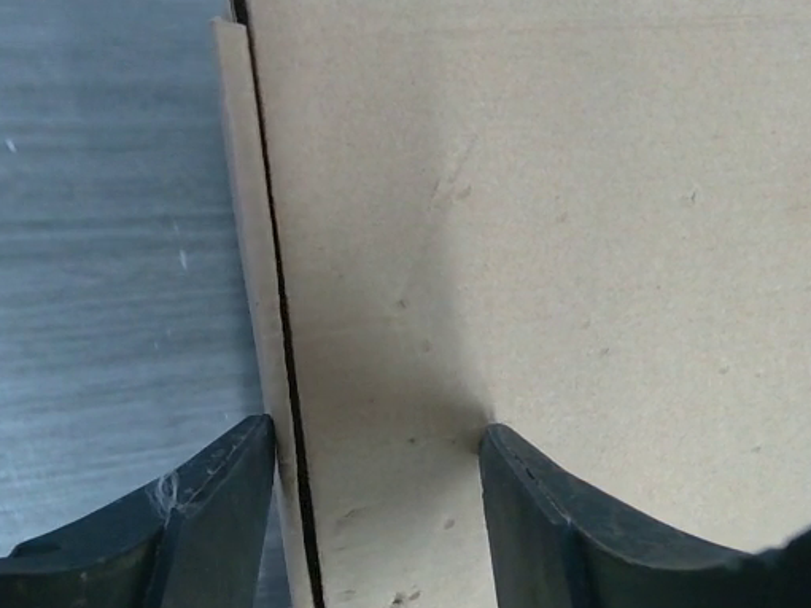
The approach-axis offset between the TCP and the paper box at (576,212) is four centimetres.
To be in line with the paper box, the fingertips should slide five centimetres to the right.
